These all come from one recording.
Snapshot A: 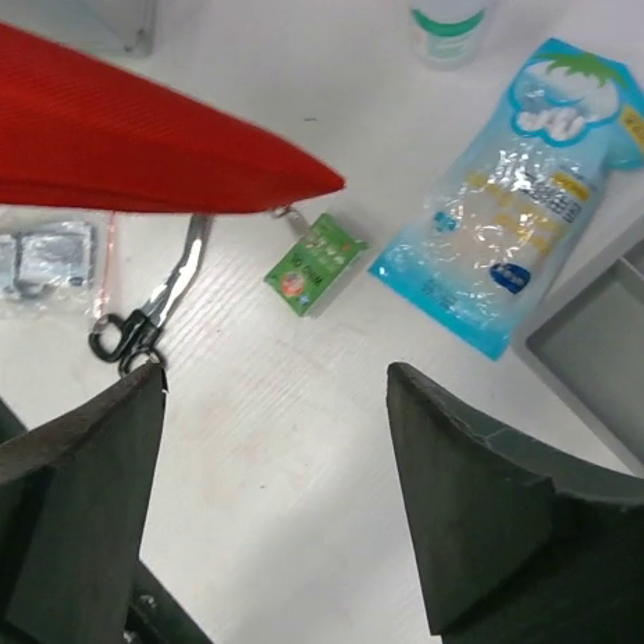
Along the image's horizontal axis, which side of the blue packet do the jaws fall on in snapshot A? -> left
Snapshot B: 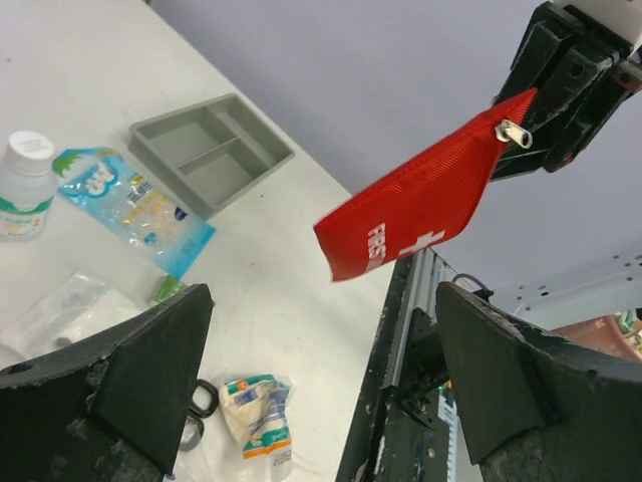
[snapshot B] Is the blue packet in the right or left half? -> left
